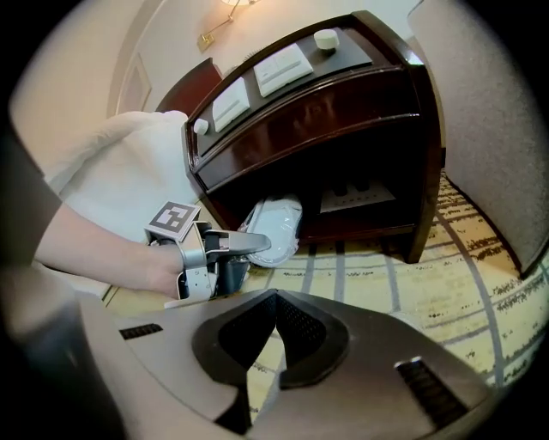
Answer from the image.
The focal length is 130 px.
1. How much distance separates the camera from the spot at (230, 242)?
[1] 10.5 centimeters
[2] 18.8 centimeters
[2]
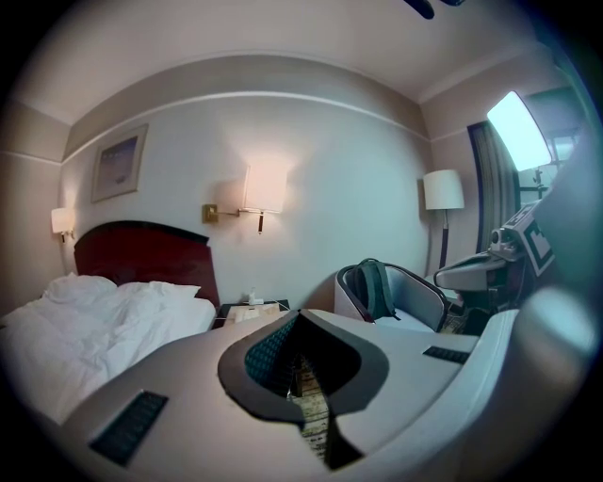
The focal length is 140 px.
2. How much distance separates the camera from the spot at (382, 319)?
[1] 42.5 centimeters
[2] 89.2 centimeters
[2]
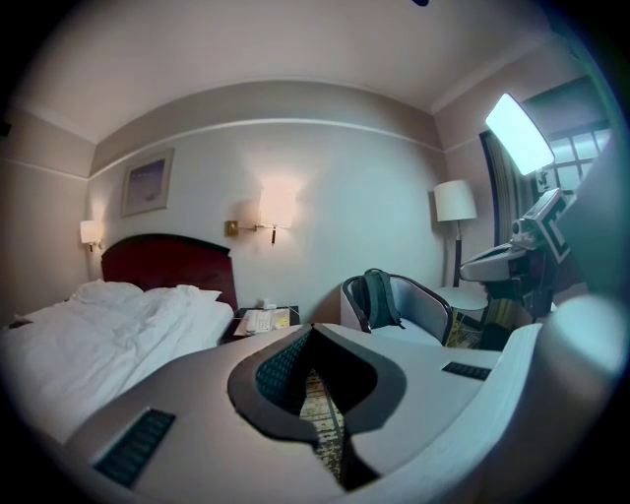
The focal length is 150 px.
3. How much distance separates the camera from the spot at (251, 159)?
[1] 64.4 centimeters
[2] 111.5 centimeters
[2]
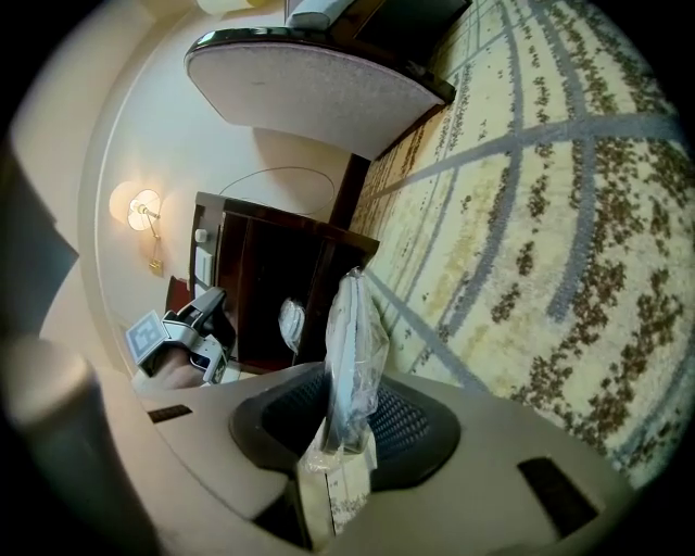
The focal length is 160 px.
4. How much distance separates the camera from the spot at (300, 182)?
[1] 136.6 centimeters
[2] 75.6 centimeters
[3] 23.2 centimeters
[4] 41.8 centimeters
[2]
